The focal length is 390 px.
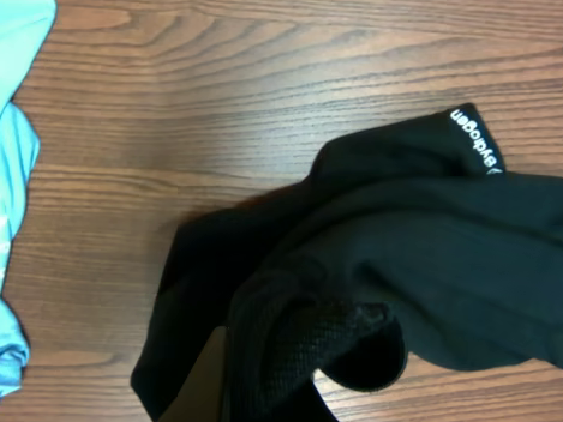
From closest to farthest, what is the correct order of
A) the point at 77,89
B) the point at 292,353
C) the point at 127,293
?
1. the point at 292,353
2. the point at 77,89
3. the point at 127,293

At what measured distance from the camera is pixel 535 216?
13.26 inches

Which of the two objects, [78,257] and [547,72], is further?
[547,72]

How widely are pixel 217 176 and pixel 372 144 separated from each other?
129 millimetres

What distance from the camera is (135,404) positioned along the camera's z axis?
1.123ft

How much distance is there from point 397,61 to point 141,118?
21.4 centimetres

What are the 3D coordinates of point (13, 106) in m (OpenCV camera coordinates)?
(-0.210, -0.083, 0.291)

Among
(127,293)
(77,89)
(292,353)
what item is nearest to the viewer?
(292,353)

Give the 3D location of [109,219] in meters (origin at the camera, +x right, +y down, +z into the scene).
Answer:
(-0.143, 0.007, 0.315)

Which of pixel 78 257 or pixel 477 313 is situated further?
pixel 477 313

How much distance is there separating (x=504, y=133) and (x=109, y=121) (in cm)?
33.1

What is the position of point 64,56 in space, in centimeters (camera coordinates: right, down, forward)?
(-17.1, -12.1, 29.4)

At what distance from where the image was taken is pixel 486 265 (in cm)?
33.2

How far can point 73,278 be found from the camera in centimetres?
31.9

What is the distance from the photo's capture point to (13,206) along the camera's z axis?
0.971ft

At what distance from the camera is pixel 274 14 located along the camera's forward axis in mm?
308

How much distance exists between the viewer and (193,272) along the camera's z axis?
1.025ft

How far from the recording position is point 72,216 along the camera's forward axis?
12.26 inches

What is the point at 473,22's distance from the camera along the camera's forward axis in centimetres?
32.7

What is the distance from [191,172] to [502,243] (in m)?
0.263

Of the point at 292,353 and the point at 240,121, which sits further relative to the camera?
the point at 240,121

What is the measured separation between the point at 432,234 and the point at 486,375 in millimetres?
168

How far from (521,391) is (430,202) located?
221 mm
